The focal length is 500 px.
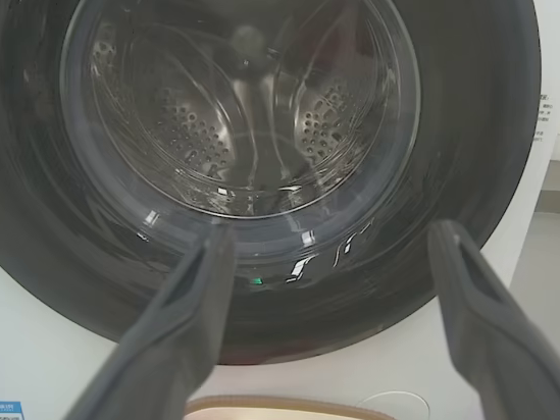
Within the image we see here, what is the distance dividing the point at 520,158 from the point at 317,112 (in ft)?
0.600

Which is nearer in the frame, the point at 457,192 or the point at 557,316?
the point at 457,192

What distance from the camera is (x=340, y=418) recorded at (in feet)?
1.820

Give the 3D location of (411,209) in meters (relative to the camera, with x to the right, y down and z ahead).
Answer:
(0.120, 0.000, 0.445)

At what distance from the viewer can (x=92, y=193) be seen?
17.64 inches

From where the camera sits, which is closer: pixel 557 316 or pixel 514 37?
pixel 514 37

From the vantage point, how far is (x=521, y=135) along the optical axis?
38.8 cm

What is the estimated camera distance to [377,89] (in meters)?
0.427

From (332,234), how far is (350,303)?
0.068 m

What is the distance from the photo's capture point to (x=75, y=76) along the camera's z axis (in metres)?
0.414

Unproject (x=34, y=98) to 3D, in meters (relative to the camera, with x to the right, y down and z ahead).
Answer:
(-0.192, -0.088, 0.400)

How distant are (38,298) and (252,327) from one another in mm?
188

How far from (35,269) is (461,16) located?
404 millimetres

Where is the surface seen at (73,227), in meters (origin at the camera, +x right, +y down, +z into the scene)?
(-0.171, 0.014, 0.439)

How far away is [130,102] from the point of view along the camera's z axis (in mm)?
447

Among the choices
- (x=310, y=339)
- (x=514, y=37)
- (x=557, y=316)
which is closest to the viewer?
(x=514, y=37)

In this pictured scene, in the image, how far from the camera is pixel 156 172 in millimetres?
480

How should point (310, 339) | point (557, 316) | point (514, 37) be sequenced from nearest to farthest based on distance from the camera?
point (514, 37), point (310, 339), point (557, 316)

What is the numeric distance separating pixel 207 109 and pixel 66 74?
118 millimetres

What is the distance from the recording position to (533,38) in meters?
0.350

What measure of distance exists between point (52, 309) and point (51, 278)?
0.113ft

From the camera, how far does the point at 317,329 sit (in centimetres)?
48.4

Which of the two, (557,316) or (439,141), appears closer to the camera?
(439,141)
